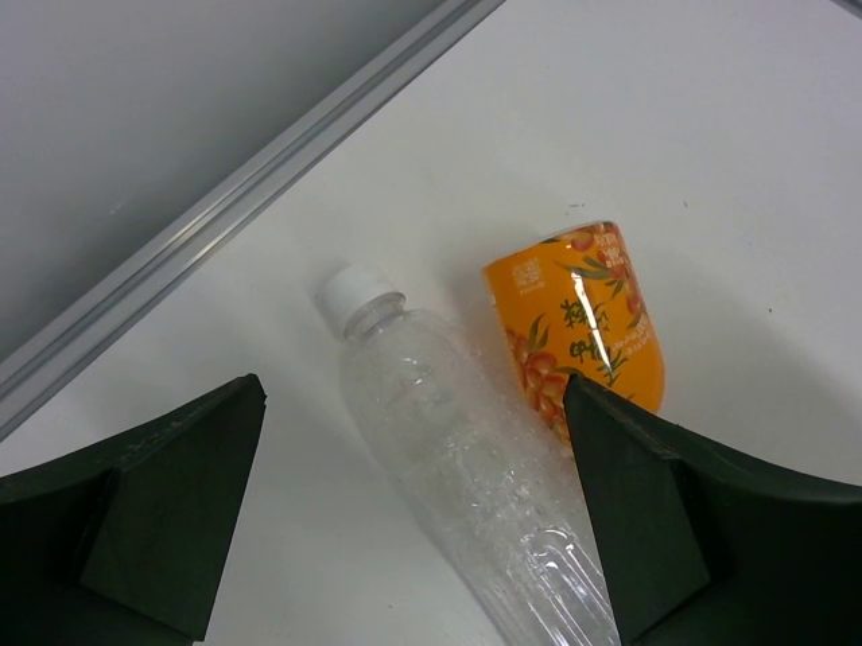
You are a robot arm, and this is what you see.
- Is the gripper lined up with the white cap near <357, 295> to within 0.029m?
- No.
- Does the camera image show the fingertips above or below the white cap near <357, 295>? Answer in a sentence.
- The fingertips appear below the white cap near <357, 295> in the camera image.
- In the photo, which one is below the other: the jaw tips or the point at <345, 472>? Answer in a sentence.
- The point at <345, 472> appears below the jaw tips in the photo.
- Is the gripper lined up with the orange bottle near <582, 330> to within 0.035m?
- No.
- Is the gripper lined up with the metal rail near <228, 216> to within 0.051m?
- No.
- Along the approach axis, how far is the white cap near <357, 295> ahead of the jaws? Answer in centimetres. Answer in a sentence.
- The approach depth from the fingertips to the white cap near <357, 295> is about 7.6cm.
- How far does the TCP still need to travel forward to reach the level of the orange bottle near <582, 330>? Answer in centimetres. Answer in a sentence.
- Ignoring sideways offset, the orange bottle near <582, 330> is ahead of the fingertips along the approach axis by 4.8cm.
